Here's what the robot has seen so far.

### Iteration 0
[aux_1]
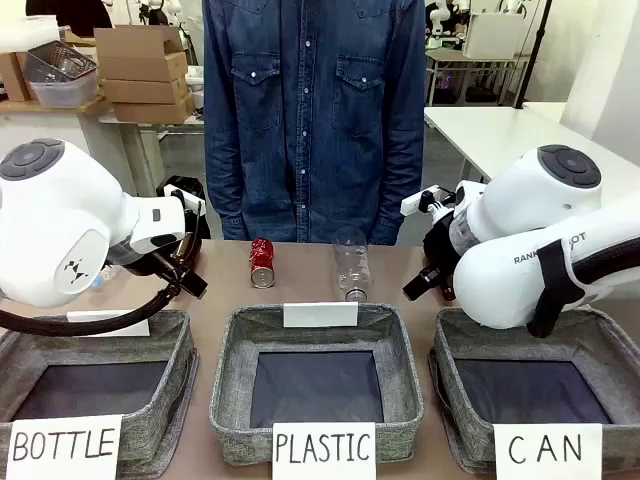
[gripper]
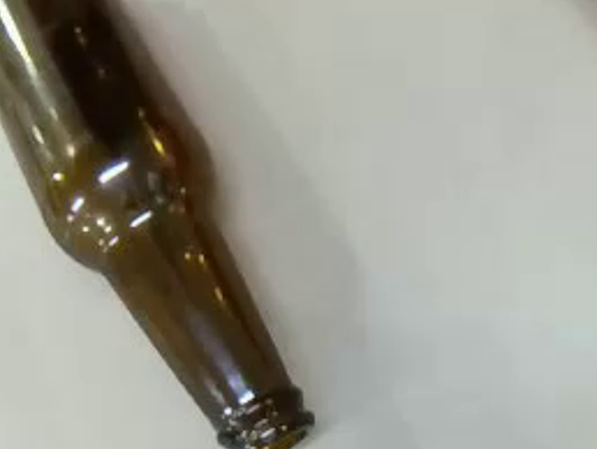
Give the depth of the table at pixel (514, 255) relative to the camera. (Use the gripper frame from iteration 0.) 9.5 inches

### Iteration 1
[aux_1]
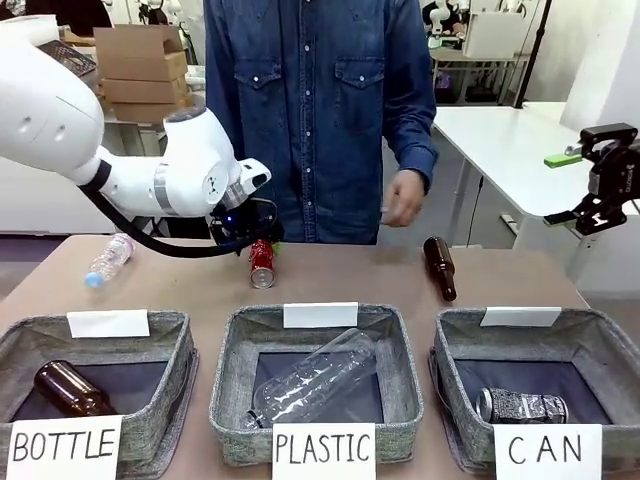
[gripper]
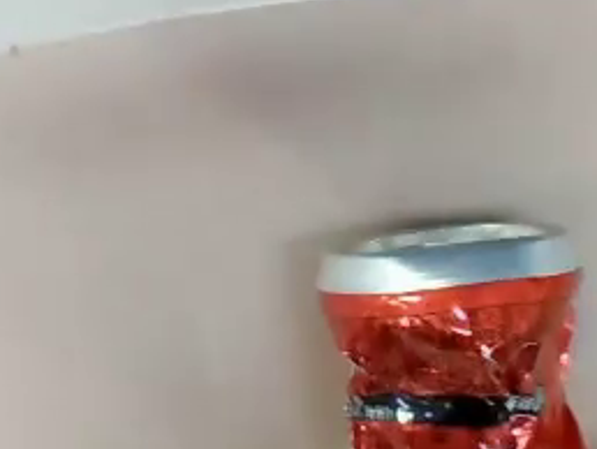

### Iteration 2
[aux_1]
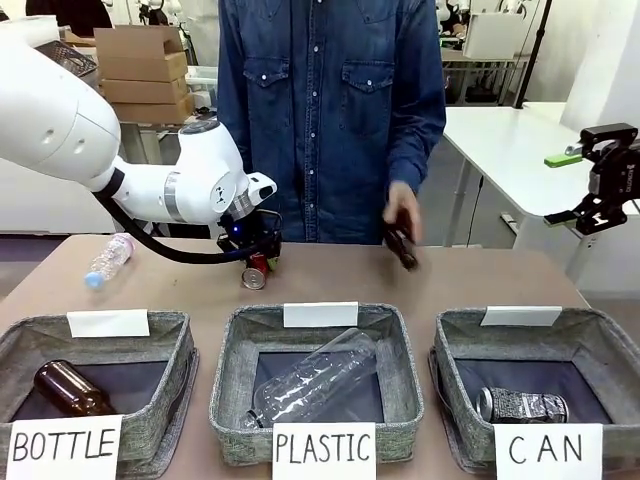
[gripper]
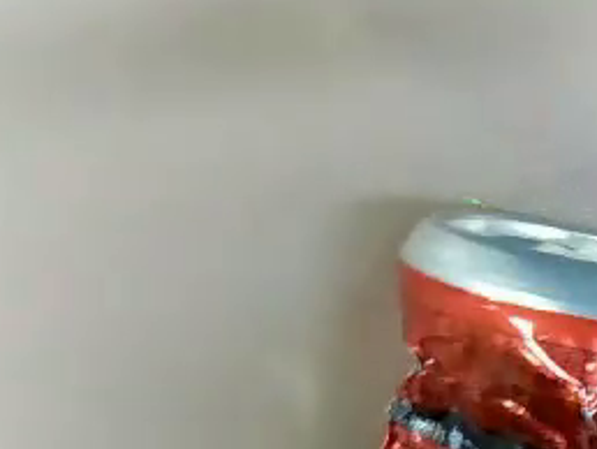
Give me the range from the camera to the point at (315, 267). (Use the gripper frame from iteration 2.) 5.9 inches
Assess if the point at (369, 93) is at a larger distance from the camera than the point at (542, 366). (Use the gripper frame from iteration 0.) Yes
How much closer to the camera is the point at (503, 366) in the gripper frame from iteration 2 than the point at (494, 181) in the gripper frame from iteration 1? 2.7 inches
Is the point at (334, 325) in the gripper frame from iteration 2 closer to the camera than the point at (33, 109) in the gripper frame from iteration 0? Yes
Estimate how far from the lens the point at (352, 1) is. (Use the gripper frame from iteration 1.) 7.3 inches
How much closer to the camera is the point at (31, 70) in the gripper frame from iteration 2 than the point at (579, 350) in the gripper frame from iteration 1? 1.2 inches
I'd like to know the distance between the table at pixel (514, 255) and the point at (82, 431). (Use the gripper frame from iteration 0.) 6.1 inches
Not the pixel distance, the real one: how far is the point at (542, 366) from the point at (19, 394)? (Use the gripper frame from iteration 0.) 7.1 inches
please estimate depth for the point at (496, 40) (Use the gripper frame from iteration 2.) 5.7 inches
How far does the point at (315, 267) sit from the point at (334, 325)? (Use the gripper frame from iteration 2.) 0.4 inches
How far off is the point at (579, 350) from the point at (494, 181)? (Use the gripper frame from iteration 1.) 1.7 inches
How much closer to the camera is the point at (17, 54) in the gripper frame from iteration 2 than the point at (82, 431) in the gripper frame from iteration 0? 4.9 inches
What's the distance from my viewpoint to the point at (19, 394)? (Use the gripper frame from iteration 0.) 11.3 inches
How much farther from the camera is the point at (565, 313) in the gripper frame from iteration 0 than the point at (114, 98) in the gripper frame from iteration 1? 1.8 inches
